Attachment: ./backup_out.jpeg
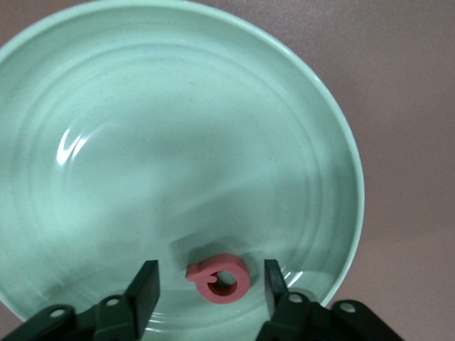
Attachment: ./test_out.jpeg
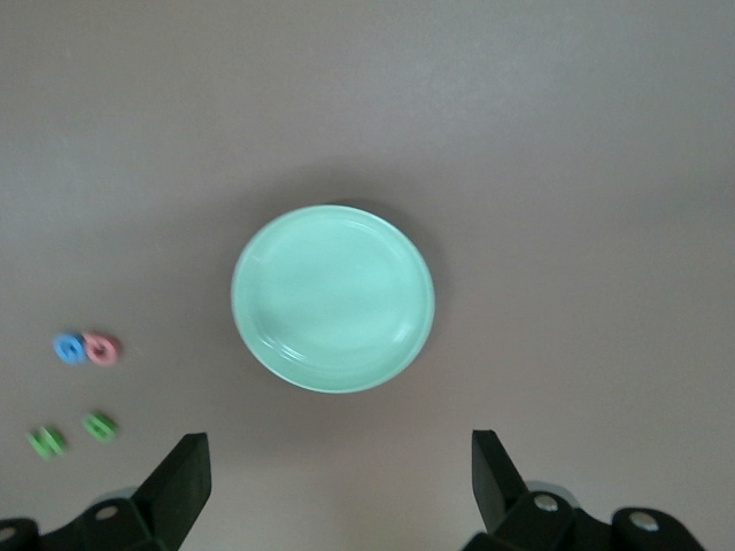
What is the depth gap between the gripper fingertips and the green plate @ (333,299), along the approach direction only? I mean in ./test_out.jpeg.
30.1 centimeters.

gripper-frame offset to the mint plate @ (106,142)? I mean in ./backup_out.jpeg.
5.3 centimeters to the left, then 7.7 centimeters up, then 1.1 centimeters back.

